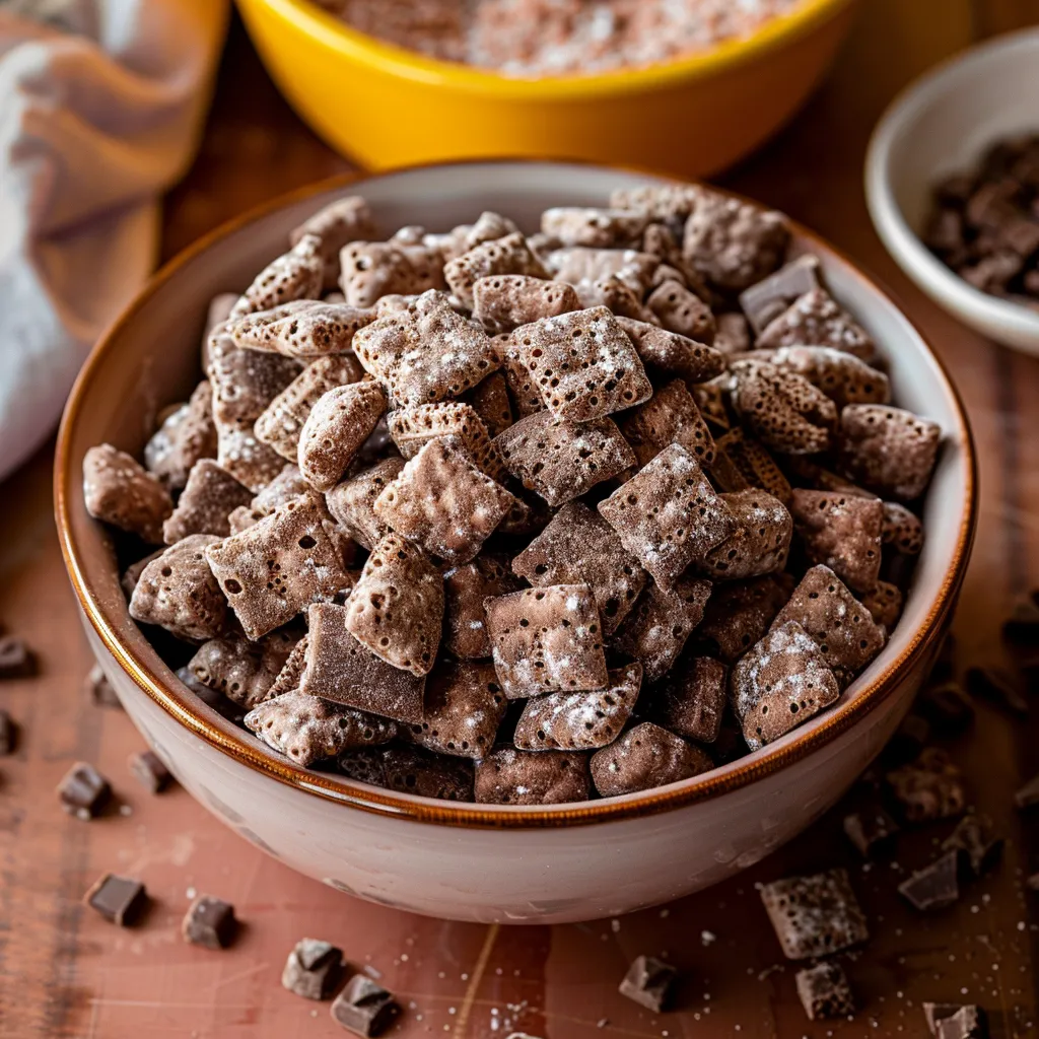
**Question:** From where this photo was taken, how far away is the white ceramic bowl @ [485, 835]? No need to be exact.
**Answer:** 36 centimetres

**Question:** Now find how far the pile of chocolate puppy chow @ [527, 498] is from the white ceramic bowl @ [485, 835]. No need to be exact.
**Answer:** 7 centimetres

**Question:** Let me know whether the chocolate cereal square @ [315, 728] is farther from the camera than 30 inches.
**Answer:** No

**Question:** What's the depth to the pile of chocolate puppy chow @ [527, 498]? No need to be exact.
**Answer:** 39 centimetres

